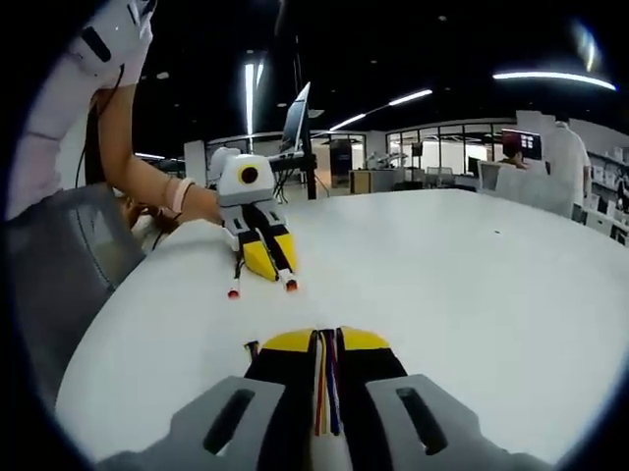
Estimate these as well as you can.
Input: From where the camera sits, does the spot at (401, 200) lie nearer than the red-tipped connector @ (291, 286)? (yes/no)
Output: no
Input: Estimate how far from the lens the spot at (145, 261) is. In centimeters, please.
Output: The estimated depth of the spot at (145, 261) from the camera is 26cm.
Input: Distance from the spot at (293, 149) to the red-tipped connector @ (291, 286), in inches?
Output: The red-tipped connector @ (291, 286) and the spot at (293, 149) are 20in apart.
